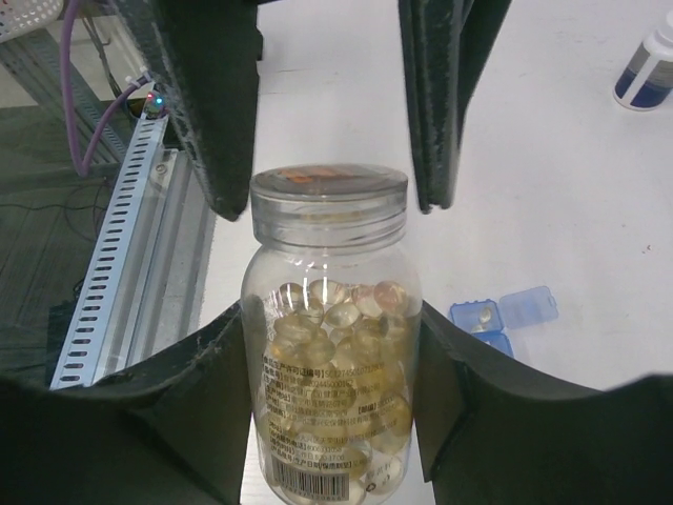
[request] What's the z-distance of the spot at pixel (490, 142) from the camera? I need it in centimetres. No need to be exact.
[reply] Around 44 cm.
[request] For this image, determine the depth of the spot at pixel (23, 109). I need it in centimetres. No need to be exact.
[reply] Around 109 cm.
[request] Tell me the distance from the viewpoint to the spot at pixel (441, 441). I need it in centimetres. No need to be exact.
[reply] Around 9 cm.
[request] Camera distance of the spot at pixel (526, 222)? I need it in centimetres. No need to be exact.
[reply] Around 39 cm.
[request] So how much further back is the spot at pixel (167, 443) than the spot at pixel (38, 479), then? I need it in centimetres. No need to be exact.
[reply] Around 2 cm.
